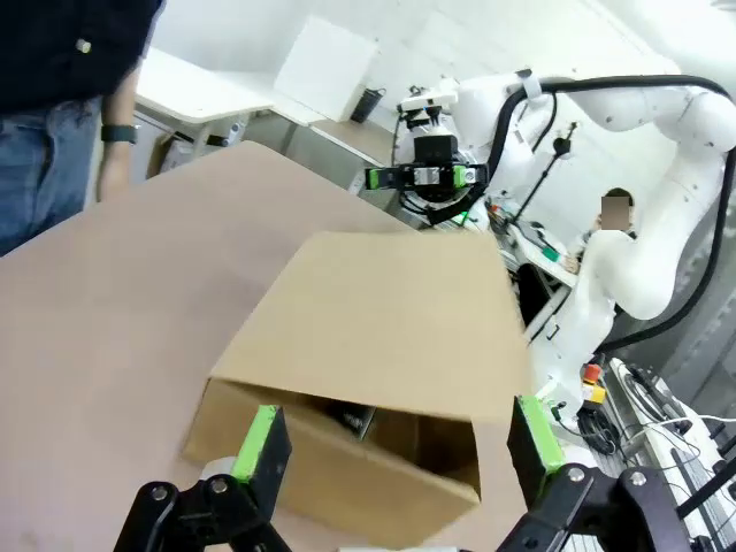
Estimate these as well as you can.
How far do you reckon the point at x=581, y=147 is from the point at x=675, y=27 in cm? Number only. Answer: 129.0
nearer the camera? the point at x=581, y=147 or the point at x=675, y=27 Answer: point at x=675, y=27
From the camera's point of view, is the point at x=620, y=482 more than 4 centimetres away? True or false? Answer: True.
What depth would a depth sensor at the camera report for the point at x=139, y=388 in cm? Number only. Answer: 27.1
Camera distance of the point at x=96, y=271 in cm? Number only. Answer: 32.9
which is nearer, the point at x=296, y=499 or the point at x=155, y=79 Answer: point at x=296, y=499
